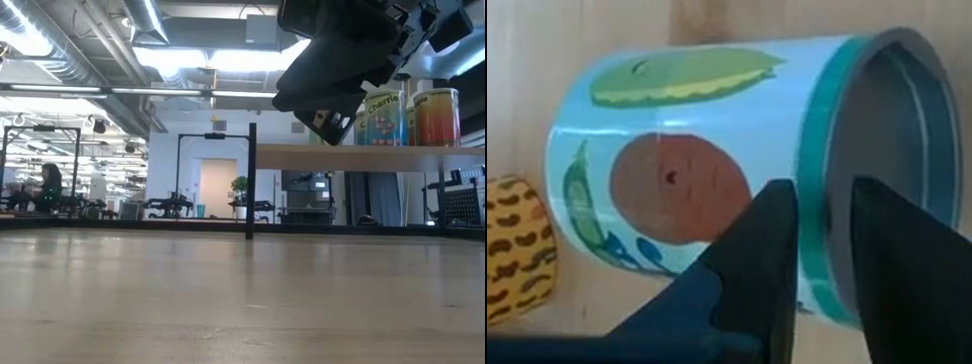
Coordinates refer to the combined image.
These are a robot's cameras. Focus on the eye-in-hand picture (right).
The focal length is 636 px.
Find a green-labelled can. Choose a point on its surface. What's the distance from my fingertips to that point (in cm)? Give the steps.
Where the fingertips would meet: at (815, 208), depth ≈ 11.0 cm
Green-labelled can: at (712, 178), depth ≈ 12.3 cm
Forward = object depth - fingertip depth = 12.3 - 11.0 = 1.3 cm
Right of the fingertips ≈ -1.9 cm
Down from the fingertips ≈ -0.3 cm
Distance = sqrt(forward^2 + right^2 + down^2) = sqrt(1.3^2 + (-1.9)^2 + (-0.3)^2) = 2.3 cm
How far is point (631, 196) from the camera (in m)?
0.136
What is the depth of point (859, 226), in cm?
9.4
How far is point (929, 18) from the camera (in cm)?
16.6
